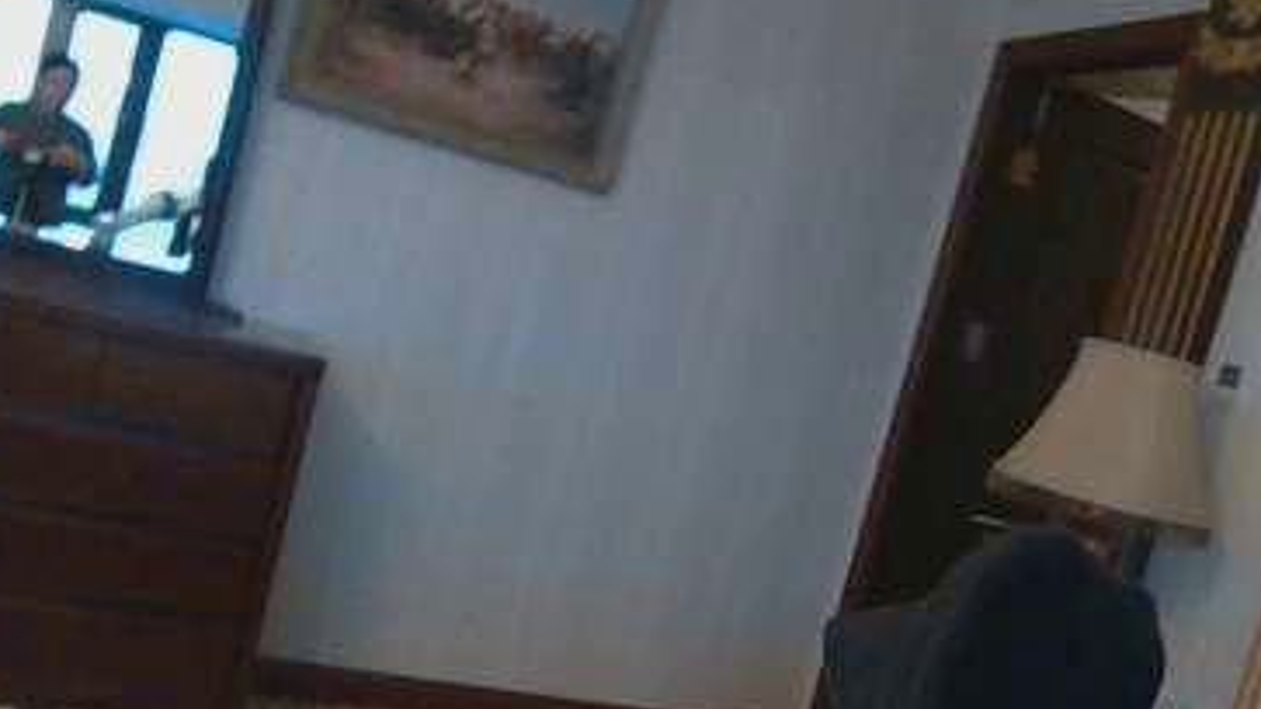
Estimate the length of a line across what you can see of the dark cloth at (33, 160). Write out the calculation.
Actual span ≈ 24.5 cm
Opposite edges: (33, 106), (33, 224)
Span in pixels = 224 - 106 = 118 px
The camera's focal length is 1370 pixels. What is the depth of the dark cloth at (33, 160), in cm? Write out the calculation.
Distance from the camera = focal length · actual span / span in pixels = 1370 · 24.5 / 118 = 284.4 cm
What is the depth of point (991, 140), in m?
3.65
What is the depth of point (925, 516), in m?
3.73
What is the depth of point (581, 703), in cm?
362.3
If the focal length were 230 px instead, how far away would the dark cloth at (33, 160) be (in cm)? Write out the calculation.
Distance from the camera = focal length · actual span / span in pixels = 230 · 24.5 / 118 = 47.8 cm
